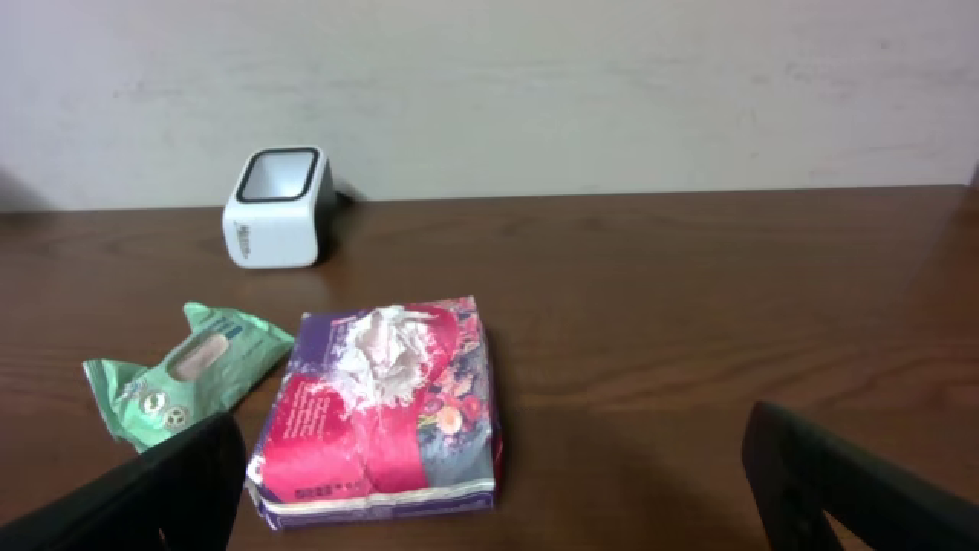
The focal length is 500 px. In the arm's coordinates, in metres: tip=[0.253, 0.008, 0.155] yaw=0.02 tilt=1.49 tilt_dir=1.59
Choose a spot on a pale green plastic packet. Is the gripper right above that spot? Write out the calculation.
Pale green plastic packet: pixel (158, 398)
Where the gripper would land: below the image
Gap right in the image ≈ -0.197 m
Gap up in the image ≈ 0.146 m
Image right, in the arm's axes = (cos(yaw), sin(yaw)) = (cos(0.02), sin(0.02)) = (1.000, 0.020)
Image up, in the arm's axes = (-sin(yaw), cos(yaw)) = (-0.020, 1.000)
Move = gap right × image right + gap up × image up = -0.197 × (1.000, 0.020) + 0.146 × (-0.020, 1.000) = (-0.200, 0.142) m
Target = tip + move = (0.253, 0.008) + (-0.200, 0.142) = (0.053, 0.150) m
Distance to move = √((-0.200)² + 0.142²) = 0.245 m
Lined up (within 0.02 m)? 0.245 ≥ 0.02, so no
